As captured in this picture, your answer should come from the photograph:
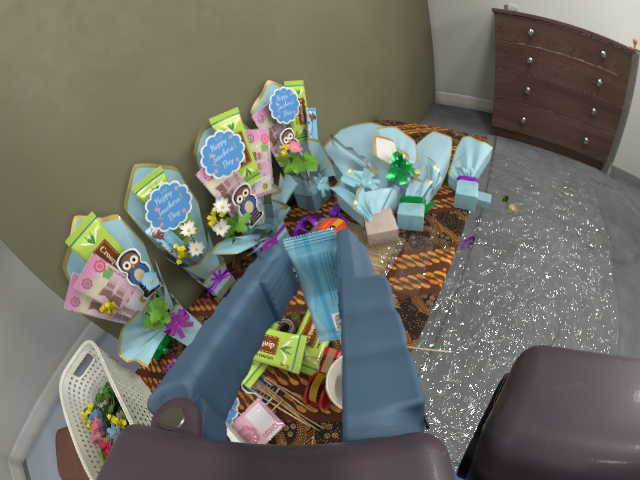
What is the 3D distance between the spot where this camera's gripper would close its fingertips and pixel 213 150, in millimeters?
337

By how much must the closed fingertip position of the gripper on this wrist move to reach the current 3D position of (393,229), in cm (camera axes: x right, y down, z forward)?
(13.1, -3.0, 31.3)

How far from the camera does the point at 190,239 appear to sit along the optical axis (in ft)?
1.494

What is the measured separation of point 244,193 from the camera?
1.483 ft

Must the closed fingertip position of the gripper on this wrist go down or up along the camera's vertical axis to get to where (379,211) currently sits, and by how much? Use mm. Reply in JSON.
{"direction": "up", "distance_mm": 70}

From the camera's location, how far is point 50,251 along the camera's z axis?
26.9 centimetres

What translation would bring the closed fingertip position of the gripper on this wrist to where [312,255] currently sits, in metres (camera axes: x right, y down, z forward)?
(-0.020, 0.001, -0.013)

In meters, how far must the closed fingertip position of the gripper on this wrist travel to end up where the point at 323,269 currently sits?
0.020

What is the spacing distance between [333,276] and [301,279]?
0.023m

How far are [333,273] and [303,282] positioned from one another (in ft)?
0.075

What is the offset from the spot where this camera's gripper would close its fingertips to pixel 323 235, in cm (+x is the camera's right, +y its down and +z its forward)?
(-1.3, -1.2, -1.6)

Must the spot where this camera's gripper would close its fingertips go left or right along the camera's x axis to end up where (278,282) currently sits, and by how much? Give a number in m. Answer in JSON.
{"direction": "left", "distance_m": 0.042}

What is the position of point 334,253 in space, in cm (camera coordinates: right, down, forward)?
(1.0, 0.9, 17.9)

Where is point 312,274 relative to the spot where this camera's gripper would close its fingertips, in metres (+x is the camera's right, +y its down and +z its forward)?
(-0.020, 0.015, -0.009)

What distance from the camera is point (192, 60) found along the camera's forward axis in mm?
374

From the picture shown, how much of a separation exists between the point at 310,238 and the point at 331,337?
3.79 inches

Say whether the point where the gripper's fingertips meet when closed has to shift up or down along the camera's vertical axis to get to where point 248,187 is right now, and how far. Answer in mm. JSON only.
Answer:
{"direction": "up", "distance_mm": 104}

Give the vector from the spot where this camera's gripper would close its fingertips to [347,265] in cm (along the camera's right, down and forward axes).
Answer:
(-0.1, 0.4, -5.9)

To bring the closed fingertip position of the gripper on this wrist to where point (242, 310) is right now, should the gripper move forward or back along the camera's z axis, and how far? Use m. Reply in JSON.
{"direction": "back", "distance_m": 0.065}

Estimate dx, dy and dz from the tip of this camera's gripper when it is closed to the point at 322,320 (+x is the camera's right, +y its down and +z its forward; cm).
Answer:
(-1.3, 5.5, 1.0)
